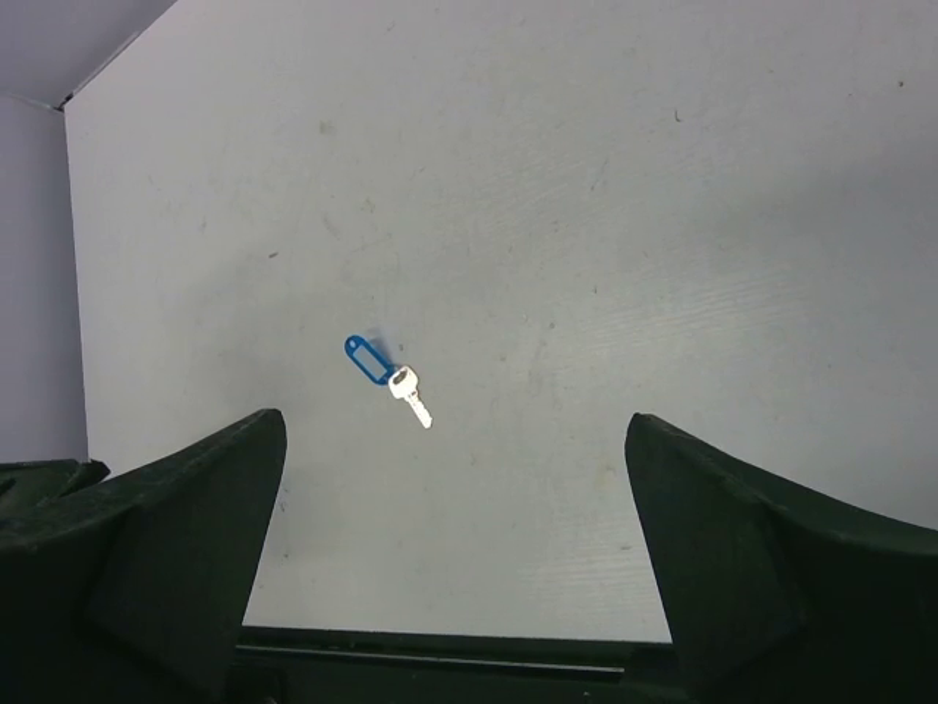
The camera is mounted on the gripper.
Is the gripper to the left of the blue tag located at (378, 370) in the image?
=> No.
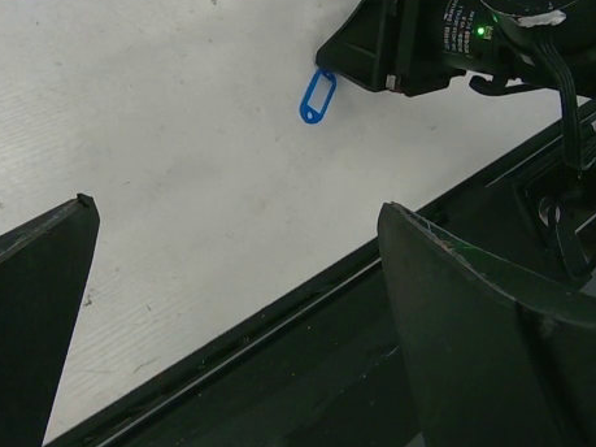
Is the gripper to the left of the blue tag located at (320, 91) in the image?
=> Yes.
